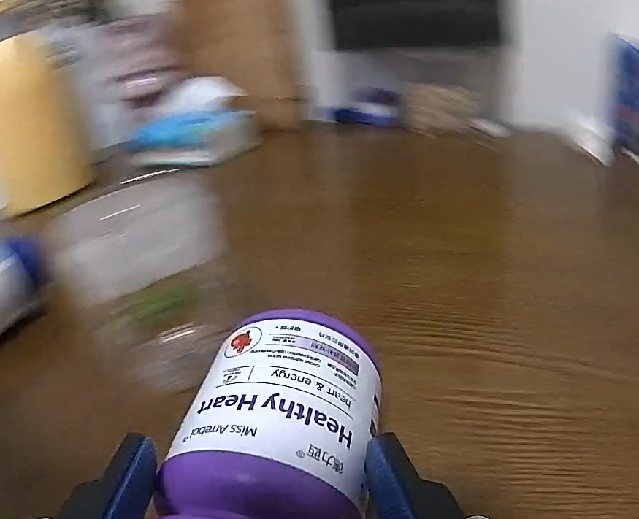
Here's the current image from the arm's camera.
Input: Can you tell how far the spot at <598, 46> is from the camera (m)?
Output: 0.54 m
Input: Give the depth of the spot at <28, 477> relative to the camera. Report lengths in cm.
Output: 15 cm
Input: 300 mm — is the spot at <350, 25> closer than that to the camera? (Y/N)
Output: N
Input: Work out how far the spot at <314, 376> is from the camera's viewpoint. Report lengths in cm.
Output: 12 cm
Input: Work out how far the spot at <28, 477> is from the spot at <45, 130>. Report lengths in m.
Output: 0.49 m
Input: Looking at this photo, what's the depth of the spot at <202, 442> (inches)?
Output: 4 in
